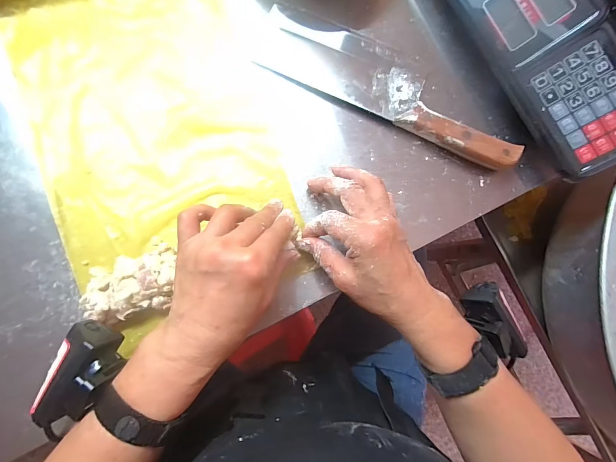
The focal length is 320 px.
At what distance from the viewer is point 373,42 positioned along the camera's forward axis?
35.5 cm

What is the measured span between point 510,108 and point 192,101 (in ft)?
1.130

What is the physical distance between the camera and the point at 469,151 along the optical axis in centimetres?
33.5

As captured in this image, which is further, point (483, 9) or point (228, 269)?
point (483, 9)

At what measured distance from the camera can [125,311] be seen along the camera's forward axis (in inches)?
11.07

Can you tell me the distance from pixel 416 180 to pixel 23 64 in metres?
0.400

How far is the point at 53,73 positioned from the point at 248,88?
0.183 m

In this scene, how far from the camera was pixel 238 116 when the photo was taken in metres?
0.338

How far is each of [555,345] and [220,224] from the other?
1.707 ft

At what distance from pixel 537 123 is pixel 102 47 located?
453mm

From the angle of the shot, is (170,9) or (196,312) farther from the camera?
(170,9)

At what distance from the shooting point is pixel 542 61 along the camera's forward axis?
33.0cm

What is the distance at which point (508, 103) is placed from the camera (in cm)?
36.2

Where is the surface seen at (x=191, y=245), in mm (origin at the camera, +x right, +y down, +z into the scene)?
(-89, 11, 248)

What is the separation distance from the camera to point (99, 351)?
23.2cm

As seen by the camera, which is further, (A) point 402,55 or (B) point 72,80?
(A) point 402,55

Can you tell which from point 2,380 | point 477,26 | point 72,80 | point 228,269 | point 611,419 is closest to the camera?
point 228,269

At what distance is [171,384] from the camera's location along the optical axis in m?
0.222

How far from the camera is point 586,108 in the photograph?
32.6 cm

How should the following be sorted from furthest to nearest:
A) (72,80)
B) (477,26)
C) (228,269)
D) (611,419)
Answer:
(611,419) → (477,26) → (72,80) → (228,269)

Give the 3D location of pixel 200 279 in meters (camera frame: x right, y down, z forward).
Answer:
(-0.078, 0.035, 0.234)

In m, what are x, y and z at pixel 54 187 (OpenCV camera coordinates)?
(-0.234, -0.040, 0.298)

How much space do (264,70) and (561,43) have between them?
0.975ft
